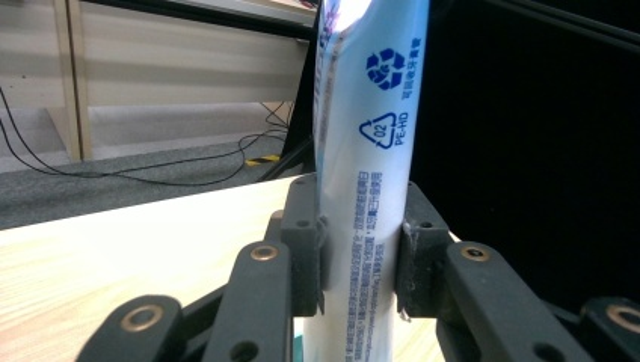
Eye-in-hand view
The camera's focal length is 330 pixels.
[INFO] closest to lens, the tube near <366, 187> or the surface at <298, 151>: the tube near <366, 187>
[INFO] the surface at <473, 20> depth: 102.1 cm
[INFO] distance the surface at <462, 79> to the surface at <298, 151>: 73.9 cm
